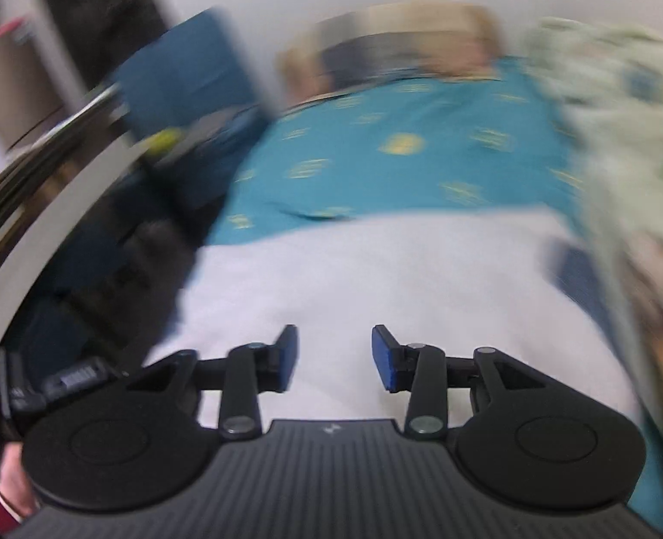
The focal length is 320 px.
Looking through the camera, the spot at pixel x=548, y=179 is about 39cm away.
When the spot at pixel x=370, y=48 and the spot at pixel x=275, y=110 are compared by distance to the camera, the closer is the spot at pixel x=370, y=48.
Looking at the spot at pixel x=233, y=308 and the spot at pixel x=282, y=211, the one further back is the spot at pixel x=282, y=211.
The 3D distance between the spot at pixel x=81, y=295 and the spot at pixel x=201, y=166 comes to 67cm.
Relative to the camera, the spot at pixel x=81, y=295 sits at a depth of 91cm.
